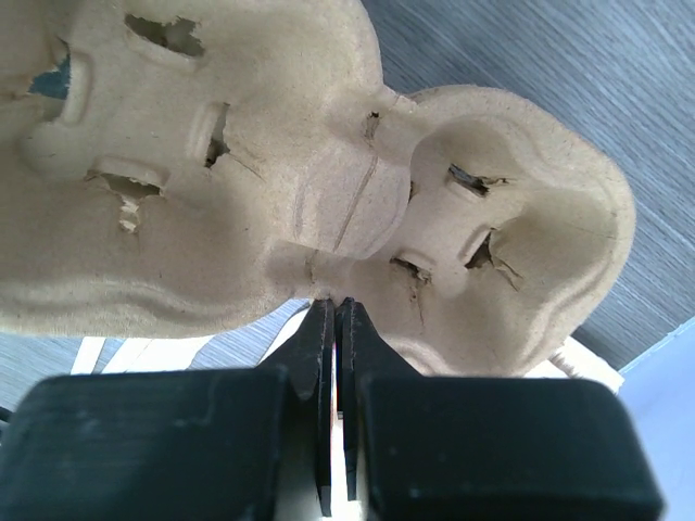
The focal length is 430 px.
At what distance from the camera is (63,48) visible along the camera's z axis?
4.68 inches

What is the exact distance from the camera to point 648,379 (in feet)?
0.905

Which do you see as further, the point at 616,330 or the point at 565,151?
the point at 616,330

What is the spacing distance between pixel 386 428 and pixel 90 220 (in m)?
0.122

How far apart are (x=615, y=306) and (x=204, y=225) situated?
0.240 m

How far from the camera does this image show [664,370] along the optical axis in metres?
0.272

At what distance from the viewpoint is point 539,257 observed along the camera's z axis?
0.160 m

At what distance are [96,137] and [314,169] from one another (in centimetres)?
7.0

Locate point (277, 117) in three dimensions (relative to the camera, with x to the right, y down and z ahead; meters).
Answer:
(-0.021, -0.042, 0.125)

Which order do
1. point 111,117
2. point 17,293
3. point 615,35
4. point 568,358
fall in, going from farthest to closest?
point 568,358, point 615,35, point 111,117, point 17,293

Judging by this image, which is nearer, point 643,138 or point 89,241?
point 89,241

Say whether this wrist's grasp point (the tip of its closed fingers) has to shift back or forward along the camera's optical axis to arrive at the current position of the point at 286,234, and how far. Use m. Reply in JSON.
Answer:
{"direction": "back", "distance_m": 0.022}

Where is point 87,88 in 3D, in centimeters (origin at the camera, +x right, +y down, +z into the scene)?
(-7.7, -5.1, 12.4)

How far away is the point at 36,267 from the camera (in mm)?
108

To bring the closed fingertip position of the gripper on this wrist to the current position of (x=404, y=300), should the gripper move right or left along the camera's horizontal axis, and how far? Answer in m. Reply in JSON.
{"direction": "right", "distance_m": 0.024}

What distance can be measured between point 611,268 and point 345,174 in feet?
0.337

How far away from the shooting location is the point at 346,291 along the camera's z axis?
0.144m

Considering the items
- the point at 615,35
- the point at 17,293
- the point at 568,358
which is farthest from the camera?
the point at 568,358

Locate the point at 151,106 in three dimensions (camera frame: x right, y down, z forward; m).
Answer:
(-0.062, -0.048, 0.132)

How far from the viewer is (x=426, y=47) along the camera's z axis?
195mm

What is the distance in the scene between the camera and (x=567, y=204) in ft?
0.486

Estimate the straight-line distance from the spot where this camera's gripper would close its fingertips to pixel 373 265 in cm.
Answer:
2.4

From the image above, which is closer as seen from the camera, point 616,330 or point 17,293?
point 17,293

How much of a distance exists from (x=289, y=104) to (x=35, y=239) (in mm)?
78

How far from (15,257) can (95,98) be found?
2.06 inches

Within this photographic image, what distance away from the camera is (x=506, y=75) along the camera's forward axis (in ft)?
0.651

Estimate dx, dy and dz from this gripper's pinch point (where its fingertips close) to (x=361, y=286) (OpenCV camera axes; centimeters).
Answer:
(0.7, -0.9, 0.3)
